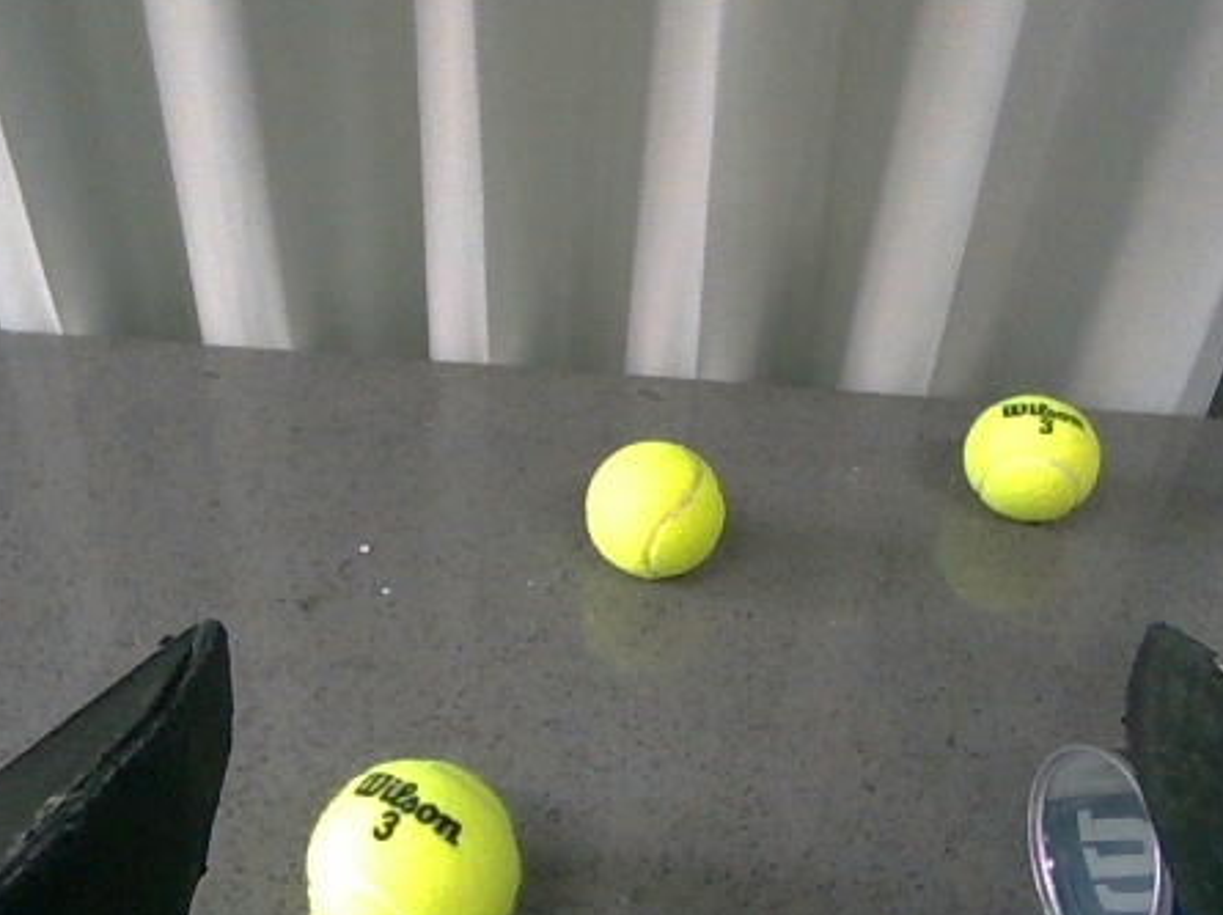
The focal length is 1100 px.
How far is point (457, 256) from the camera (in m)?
0.683
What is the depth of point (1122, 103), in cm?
62.3
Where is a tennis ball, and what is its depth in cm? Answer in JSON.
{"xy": [416, 869], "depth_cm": 32.9}
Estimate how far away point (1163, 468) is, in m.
0.658
